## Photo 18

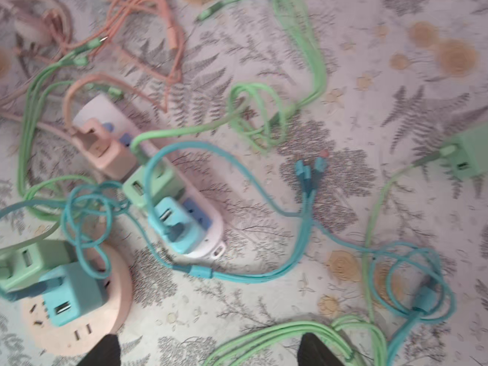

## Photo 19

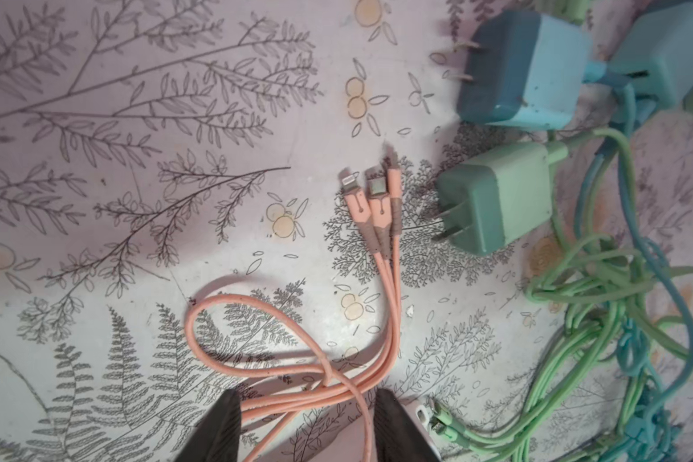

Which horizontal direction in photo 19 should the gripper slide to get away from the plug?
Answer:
left
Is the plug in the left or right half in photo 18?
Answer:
left
